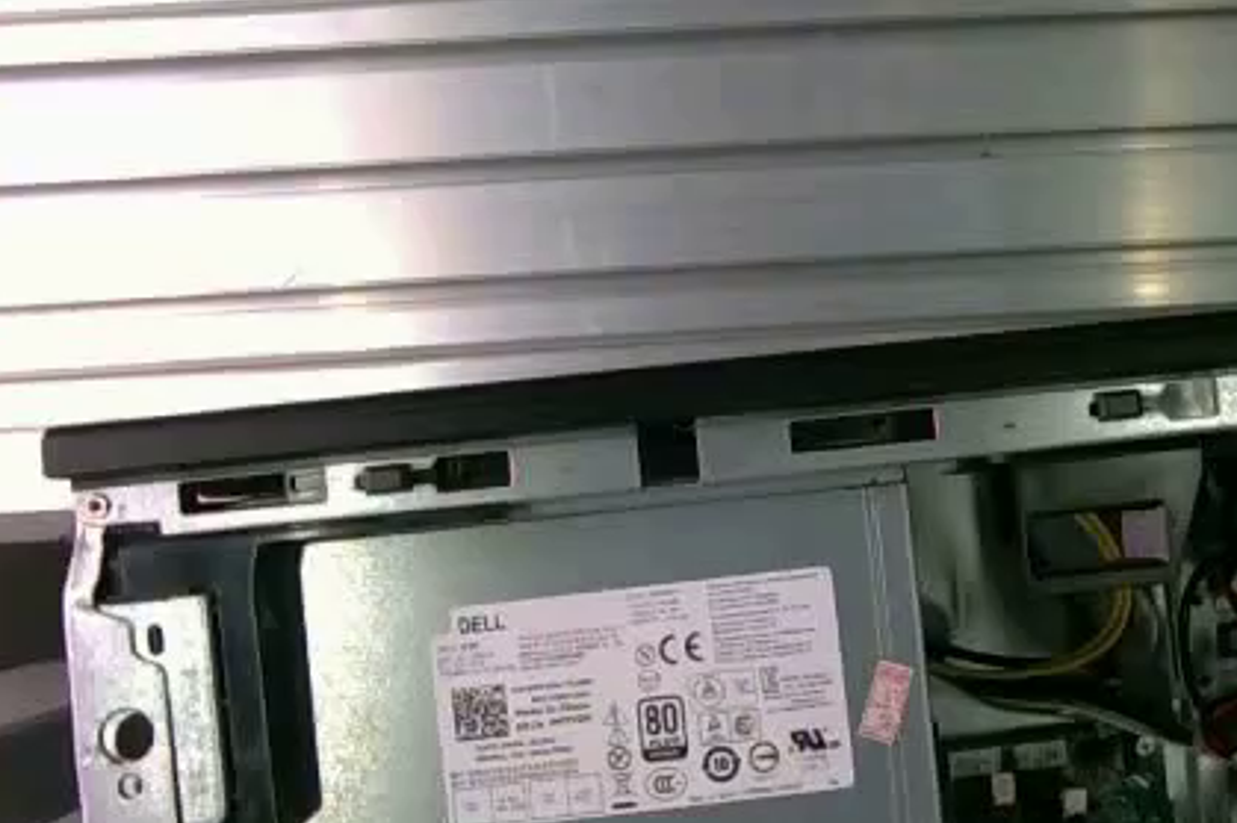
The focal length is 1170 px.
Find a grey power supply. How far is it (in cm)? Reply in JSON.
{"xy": [586, 712], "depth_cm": 22.2}
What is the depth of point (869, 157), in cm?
38.9
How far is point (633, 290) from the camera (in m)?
0.385
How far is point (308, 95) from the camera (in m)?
0.385
